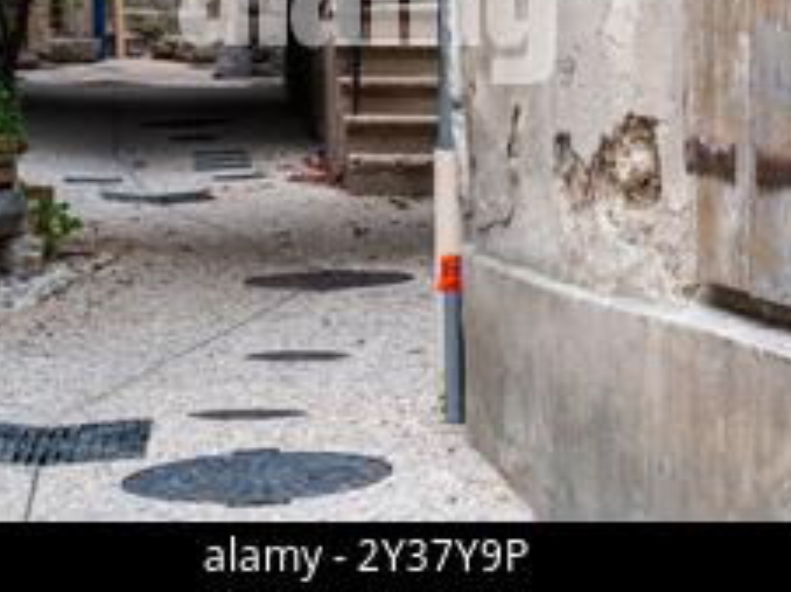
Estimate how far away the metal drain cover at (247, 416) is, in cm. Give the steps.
Endpoints: (188, 415), (304, 415)
Actual size ≈ 36.7 cm
Size in pixels = 304 - 188 = 116 px
Focal length ≈ 2140 px
Distance = focal length * actual size / size in pixels = 2140 * 36.7 / 116 = 677.1 cm
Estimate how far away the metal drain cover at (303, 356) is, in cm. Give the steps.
Endpoints: (247, 356), (348, 356)
Actual size ≈ 37.8 cm
Size in pixels = 348 - 247 = 101 px
Distance = focal length * actual size / size in pixels = 2140 * 37.8 / 101 = 800.9 cm
